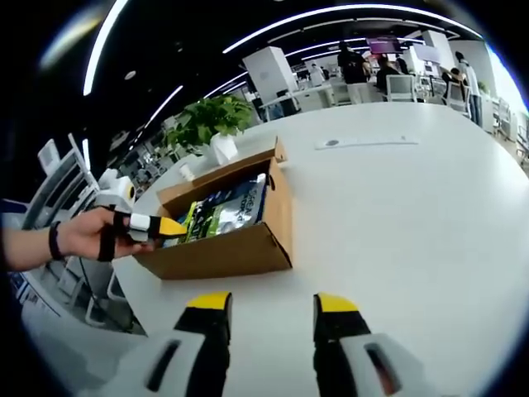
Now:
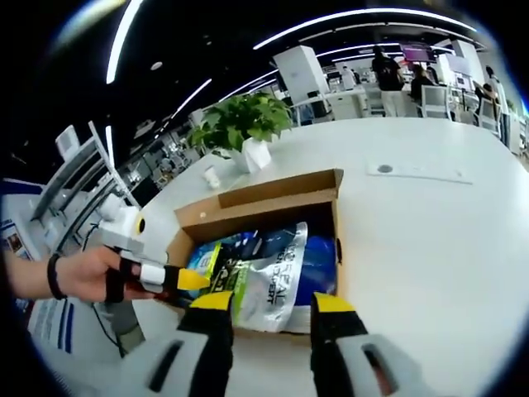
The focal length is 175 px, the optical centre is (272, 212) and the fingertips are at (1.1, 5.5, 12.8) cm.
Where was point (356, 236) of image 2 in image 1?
[302, 199]
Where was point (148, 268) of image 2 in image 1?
[136, 216]
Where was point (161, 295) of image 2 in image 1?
[146, 248]
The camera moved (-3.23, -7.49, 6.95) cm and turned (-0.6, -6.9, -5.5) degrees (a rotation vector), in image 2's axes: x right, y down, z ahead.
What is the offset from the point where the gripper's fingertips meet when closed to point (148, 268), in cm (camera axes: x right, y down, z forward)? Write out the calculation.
Same point in image 1: (136, 216)
Lens distortion: too large to triangulate
Estimated depth ≈ 16.6 cm
Right of the camera ≈ -15.1 cm
Down from the camera ≈ 6.8 cm
From the fingertips = (right, down, depth) - fingertips = (-15.1, 6.8, 16.6) - (1.1, 5.5, 12.8) = (-16.2, 1.3, 3.8) cm
Between the fingers? no
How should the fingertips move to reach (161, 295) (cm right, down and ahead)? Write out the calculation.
Same point in image 1: (146, 248)
Lens distortion: too large to triangulate
Estimated depth ≈ 19.1 cm
Right of the camera ≈ -15.7 cm
Down from the camera ≈ 11.8 cm
From the fingertips = (right, down, depth) - fingertips = (-15.7, 11.8, 19.1) - (1.1, 5.5, 12.8) = (-16.8, 6.3, 6.3) cm
Between the fingers? no
